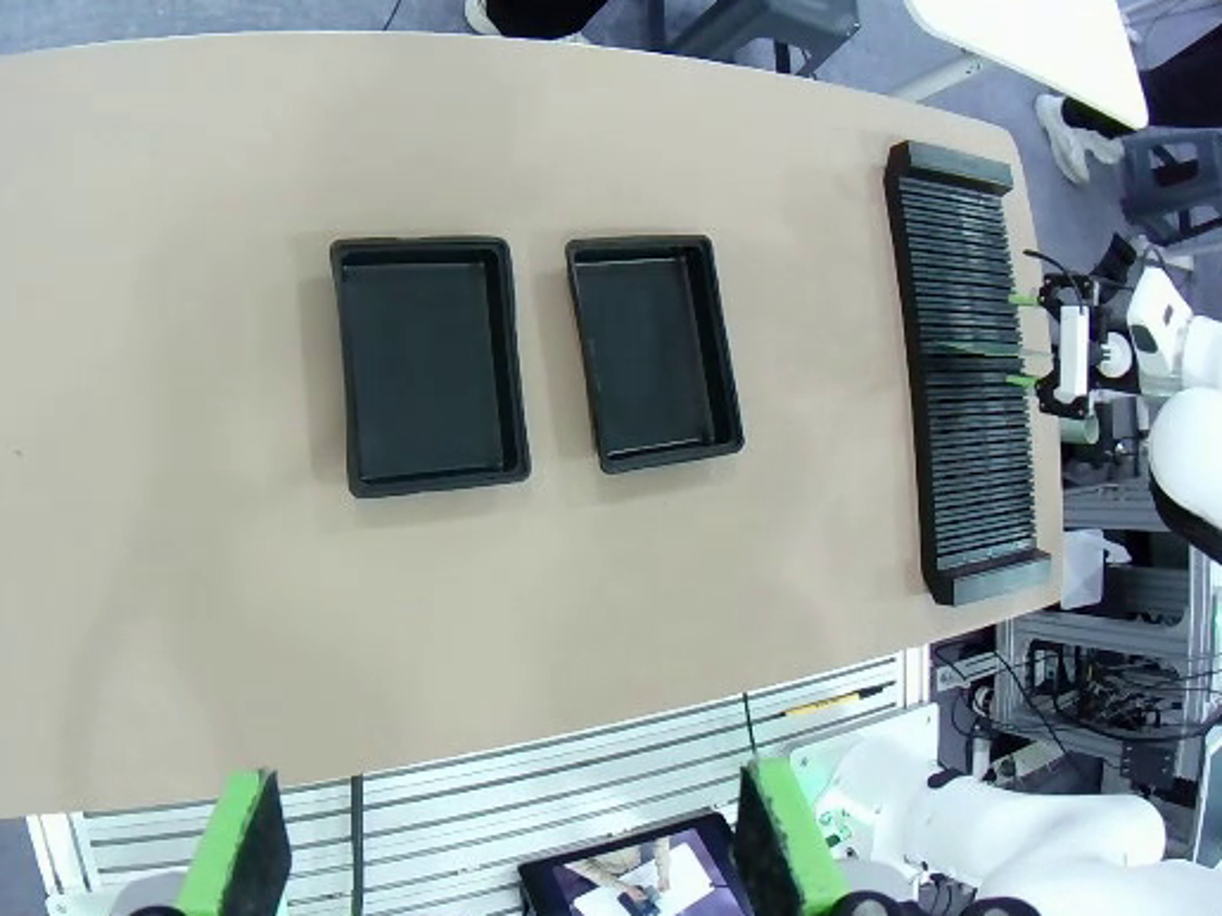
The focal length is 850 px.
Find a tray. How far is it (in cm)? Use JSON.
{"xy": [428, 302], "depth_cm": 64.6}
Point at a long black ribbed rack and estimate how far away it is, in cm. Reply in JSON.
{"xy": [971, 421], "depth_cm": 81.8}
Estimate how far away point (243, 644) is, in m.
0.613
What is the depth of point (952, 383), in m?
0.807
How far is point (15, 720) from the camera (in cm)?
55.6
